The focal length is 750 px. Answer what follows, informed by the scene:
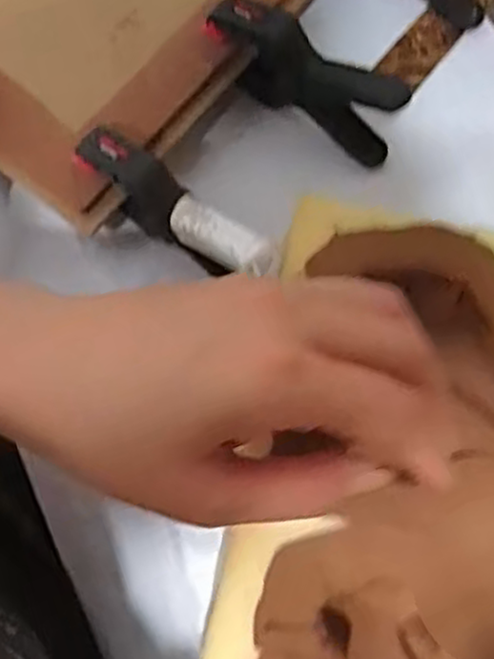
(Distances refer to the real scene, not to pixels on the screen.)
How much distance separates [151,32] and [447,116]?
164 millimetres

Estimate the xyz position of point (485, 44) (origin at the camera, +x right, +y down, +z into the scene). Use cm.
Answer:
(13.3, -15.9, 41.7)

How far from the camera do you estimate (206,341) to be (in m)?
0.214

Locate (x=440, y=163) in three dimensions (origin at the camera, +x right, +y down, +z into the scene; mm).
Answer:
(102, -88, 399)

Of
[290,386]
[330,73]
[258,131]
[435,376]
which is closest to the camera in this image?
[290,386]

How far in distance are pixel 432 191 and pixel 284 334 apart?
21.6cm

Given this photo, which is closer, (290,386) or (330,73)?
(290,386)

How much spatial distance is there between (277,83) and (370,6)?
0.102 meters

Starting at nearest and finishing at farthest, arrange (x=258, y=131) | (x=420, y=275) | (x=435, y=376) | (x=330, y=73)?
(x=435, y=376) < (x=420, y=275) < (x=330, y=73) < (x=258, y=131)

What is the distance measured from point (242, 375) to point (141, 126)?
7.59 inches

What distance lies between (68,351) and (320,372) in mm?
73

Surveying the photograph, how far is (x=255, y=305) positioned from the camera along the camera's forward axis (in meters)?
0.216

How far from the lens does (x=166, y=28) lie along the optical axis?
372 millimetres

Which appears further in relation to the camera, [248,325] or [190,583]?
[190,583]

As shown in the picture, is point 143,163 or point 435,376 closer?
point 435,376

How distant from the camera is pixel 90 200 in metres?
0.351

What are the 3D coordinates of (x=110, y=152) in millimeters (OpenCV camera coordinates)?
(-61, -79, 330)

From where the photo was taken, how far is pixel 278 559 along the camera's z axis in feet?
0.958

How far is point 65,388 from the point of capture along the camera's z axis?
21.7 cm

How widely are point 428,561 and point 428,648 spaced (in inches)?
2.20

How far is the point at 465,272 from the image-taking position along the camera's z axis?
32.2 centimetres

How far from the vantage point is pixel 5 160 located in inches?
14.34

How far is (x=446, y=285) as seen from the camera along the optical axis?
322 millimetres
